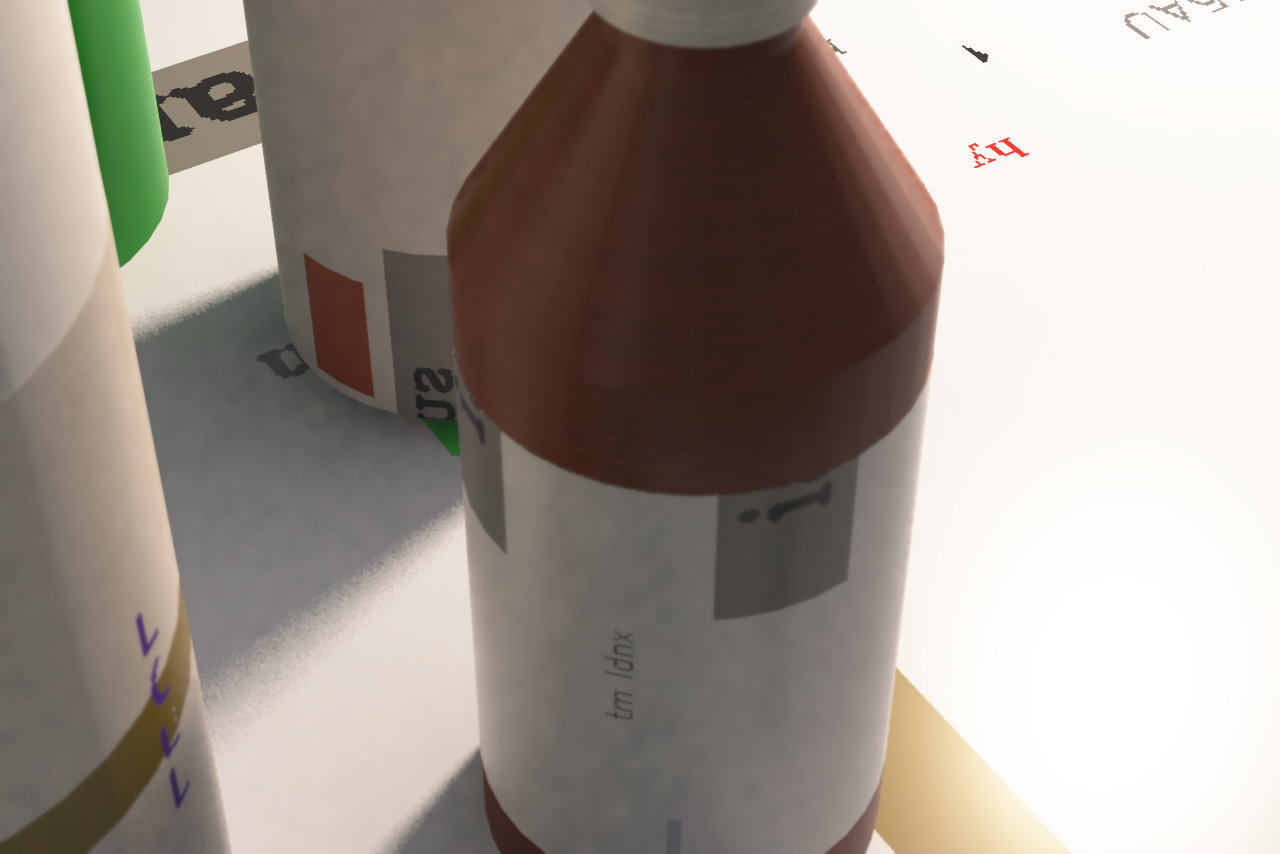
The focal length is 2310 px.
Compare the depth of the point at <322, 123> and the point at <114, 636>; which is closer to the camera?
the point at <114, 636>

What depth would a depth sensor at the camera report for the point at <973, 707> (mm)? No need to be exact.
409 mm

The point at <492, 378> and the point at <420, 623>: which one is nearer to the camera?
the point at <492, 378>

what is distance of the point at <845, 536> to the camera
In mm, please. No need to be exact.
316 mm

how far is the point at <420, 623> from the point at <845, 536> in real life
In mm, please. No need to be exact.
128 mm

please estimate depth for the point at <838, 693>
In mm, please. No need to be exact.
340 mm

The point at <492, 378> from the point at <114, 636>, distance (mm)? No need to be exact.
62 mm

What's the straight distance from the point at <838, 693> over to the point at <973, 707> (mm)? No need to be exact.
75 mm

